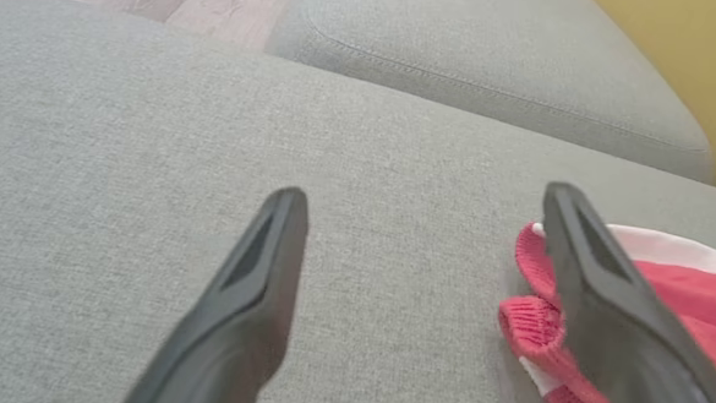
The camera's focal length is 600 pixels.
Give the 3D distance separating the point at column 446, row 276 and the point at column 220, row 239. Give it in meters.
About 0.108 m apart.
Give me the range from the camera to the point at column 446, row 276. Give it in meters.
I'd say 0.296 m.
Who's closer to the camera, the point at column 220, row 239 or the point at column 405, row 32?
the point at column 220, row 239
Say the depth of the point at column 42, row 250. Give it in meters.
Estimated at 0.255 m.
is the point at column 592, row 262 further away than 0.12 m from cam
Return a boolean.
False
